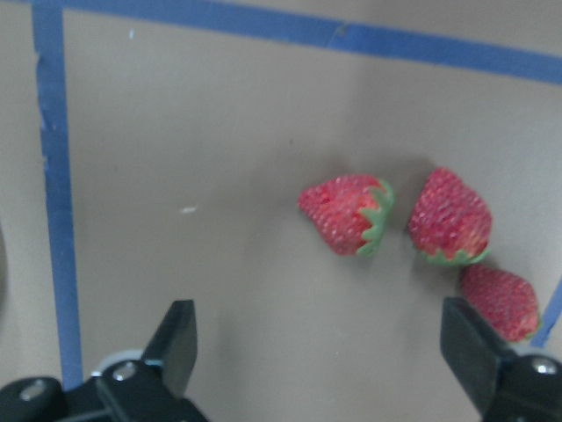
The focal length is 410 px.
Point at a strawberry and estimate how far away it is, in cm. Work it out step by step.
Position in the image: (348, 207)
Endpoints: (306, 215), (386, 215)
Apparent span = 386 − 306 = 80 px
Actual span ≈ 3.1 cm
Depth = focal length × actual span ÷ apparent span = 410 × 3.1 ÷ 80 = 15.9 cm
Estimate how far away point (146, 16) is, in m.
0.140
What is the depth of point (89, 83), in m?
0.147
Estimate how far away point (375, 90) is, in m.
0.158
